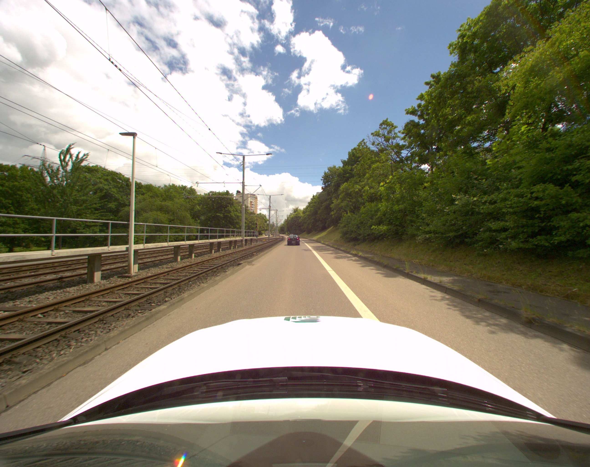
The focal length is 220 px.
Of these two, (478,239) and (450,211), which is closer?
(478,239)

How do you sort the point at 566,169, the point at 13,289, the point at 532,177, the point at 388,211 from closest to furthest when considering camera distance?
the point at 566,169 < the point at 532,177 < the point at 13,289 < the point at 388,211

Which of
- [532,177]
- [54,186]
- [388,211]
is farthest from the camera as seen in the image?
[54,186]

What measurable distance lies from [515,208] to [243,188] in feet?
77.3

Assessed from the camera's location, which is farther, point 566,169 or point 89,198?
point 89,198

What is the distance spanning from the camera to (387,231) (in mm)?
13946

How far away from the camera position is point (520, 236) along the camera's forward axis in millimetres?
5773

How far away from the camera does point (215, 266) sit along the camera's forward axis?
32.5 ft

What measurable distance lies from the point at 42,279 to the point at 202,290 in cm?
687

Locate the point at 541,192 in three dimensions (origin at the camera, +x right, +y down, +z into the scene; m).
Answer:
(5.52, -0.89, 5.03)

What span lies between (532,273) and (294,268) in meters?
7.59

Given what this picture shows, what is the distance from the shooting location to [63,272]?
8.89 meters

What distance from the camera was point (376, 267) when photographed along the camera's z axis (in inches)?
387

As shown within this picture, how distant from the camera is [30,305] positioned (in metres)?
5.00

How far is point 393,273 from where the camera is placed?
27.0 feet

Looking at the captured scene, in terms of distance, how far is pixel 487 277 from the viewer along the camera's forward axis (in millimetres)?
6201

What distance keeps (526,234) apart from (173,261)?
49.3ft

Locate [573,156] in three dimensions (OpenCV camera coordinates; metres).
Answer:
(6.44, -1.76, 5.18)

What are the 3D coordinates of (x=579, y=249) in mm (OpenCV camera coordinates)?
(6276, 384, 4937)

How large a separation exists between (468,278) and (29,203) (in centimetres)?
5900

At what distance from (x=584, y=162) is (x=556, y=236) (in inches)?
60.7

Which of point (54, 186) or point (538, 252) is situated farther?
point (54, 186)

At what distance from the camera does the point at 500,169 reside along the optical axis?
23.3ft
